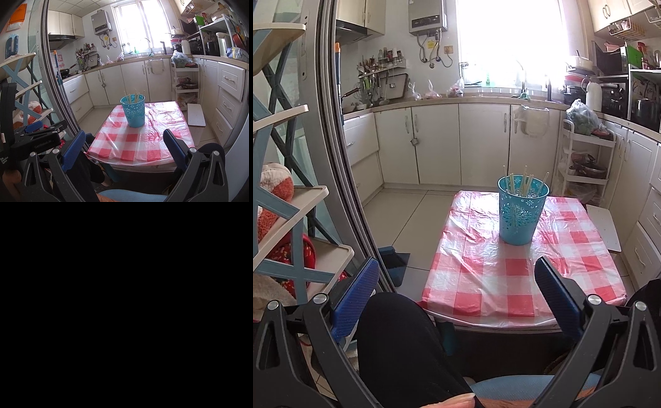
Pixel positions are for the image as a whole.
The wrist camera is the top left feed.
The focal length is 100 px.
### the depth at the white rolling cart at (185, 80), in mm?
1139 mm

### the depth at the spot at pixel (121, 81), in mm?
1501 mm

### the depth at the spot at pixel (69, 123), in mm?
587 mm

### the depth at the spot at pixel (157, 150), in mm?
353 mm

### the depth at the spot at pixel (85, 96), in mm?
1669 mm

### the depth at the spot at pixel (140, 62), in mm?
1282 mm

